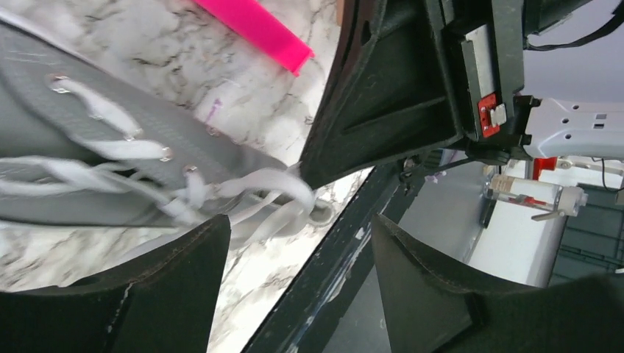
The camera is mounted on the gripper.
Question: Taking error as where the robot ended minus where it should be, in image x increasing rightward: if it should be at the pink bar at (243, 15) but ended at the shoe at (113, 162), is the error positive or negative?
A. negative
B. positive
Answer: A.

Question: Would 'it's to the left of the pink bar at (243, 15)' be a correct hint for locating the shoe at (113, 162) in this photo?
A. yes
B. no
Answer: A.

